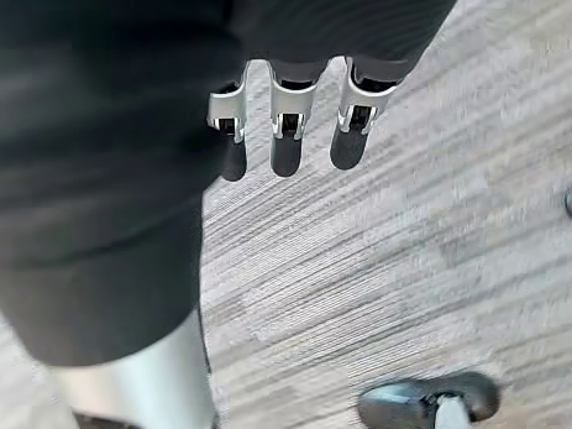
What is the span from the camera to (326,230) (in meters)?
0.584

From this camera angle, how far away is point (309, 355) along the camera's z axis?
596 mm

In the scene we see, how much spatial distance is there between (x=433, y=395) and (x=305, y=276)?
0.767ft

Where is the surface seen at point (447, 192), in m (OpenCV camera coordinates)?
(0.222, -0.031, 0.531)

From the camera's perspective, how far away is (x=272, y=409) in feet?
2.024

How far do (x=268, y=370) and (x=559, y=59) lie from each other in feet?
1.966

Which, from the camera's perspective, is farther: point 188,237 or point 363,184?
point 363,184

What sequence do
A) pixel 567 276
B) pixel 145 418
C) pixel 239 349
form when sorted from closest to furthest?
1. pixel 145 418
2. pixel 567 276
3. pixel 239 349

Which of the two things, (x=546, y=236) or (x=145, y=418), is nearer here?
(x=145, y=418)

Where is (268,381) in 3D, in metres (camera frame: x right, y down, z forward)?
(-0.029, 0.272, 0.618)

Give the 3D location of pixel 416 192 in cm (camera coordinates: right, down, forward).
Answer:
(18.5, -3.2, 54.3)

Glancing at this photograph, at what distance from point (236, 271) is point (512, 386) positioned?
0.416 m

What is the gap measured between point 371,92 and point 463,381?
520mm

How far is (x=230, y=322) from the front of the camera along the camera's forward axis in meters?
0.638

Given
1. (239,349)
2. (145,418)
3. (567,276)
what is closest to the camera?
(145,418)

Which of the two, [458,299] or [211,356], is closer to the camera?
[458,299]

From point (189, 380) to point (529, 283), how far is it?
0.555 m

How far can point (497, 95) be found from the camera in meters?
0.510

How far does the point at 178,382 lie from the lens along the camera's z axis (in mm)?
61

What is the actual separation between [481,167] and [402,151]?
102 millimetres

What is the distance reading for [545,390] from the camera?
1.652 feet

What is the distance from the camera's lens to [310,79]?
0.133 meters

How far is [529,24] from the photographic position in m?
0.496
